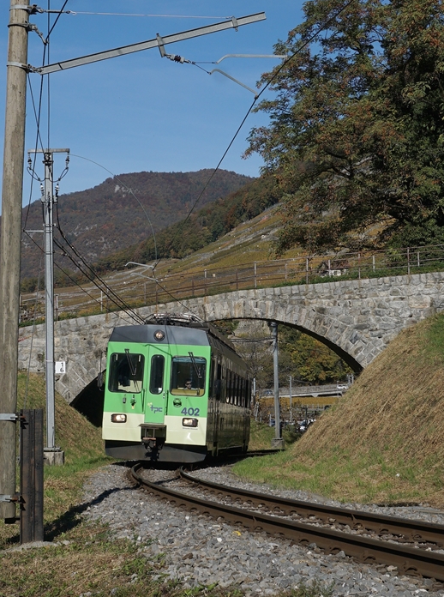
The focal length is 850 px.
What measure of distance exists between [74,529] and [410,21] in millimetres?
24205

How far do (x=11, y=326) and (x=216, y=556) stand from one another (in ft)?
10.0

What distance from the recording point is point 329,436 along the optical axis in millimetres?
19856

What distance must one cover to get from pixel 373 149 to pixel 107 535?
2363cm

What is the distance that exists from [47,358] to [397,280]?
11997mm

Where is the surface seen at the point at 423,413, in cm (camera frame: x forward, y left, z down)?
(1733, -395, 226)

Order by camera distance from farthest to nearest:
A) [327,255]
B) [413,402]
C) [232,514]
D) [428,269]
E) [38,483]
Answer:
1. [327,255]
2. [428,269]
3. [413,402]
4. [232,514]
5. [38,483]

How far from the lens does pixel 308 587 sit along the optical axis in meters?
6.35

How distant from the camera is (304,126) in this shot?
31187 millimetres

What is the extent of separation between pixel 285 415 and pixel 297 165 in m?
44.2

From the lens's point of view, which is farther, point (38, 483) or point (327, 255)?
point (327, 255)

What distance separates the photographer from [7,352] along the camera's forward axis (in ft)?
28.5

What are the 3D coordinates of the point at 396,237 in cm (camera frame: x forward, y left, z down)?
(3016, -607, -216)

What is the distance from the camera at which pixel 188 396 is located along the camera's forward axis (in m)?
18.7

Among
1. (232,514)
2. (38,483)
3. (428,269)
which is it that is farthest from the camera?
(428,269)

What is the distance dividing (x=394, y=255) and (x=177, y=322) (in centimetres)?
1226

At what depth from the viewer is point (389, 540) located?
29.8 feet

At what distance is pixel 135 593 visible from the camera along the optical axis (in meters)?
6.69

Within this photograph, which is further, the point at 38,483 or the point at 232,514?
the point at 232,514

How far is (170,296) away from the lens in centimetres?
3194

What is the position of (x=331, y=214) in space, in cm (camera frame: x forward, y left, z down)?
(3305, -419, -327)

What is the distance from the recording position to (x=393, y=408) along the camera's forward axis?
18481 millimetres
